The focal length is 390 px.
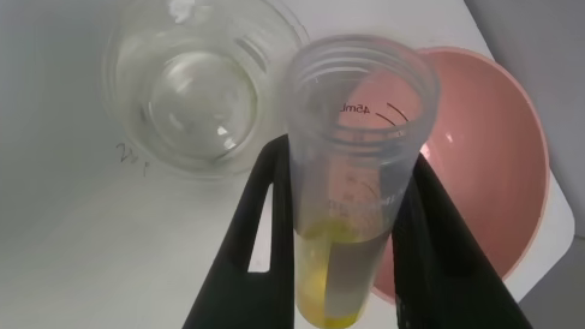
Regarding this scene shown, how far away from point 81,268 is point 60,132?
82mm

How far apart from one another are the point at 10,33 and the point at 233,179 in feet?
0.494

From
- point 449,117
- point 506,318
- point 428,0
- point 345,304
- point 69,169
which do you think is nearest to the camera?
point 506,318

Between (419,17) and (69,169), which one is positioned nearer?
(69,169)

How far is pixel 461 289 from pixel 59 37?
249 mm

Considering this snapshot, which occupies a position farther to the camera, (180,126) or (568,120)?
(568,120)

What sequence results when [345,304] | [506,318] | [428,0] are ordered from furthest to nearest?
[428,0], [345,304], [506,318]

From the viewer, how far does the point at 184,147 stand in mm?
250

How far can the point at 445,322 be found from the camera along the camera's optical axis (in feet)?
0.224

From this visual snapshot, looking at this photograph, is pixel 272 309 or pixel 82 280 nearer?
pixel 272 309

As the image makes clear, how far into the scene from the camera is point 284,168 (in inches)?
4.44

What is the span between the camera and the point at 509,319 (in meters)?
0.068

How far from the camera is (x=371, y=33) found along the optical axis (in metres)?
0.281

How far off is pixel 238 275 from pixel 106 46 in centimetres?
20.8

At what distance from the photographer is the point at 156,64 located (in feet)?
0.800

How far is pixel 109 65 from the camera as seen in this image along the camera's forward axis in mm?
237

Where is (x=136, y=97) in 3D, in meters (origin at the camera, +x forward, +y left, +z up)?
(0.242, 0.095, 0.041)

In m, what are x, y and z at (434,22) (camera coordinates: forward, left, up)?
(0.294, -0.108, 0.109)

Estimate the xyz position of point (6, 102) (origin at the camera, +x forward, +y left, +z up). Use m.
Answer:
(0.225, 0.161, 0.035)

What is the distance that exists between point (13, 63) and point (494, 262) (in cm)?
31.2

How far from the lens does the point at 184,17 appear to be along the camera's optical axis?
24.3cm

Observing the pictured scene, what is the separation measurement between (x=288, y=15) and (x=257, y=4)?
2.4 centimetres

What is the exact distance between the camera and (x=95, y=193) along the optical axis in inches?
9.41
